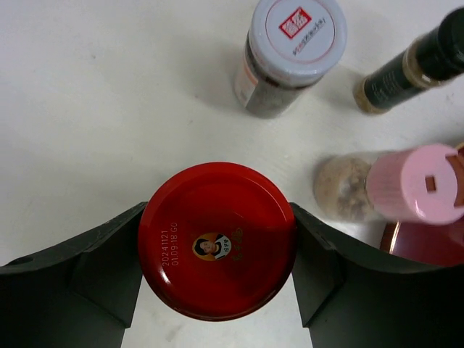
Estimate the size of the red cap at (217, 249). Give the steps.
Real size ≈ 6.4 cm
Edges: (217, 162), (217, 320)
Apparent size = 320 - 162 = 158 px
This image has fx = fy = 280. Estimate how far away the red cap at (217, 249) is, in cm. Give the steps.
Distance = focal length × real size / apparent size = 280 × 6.4 / 158 = 11.3 cm
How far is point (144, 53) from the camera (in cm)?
25.8
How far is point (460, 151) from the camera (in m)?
0.256
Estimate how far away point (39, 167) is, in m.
0.243
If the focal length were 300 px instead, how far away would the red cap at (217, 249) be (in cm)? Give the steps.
Distance = focal length × real size / apparent size = 300 × 6.4 / 158 = 12.2 cm
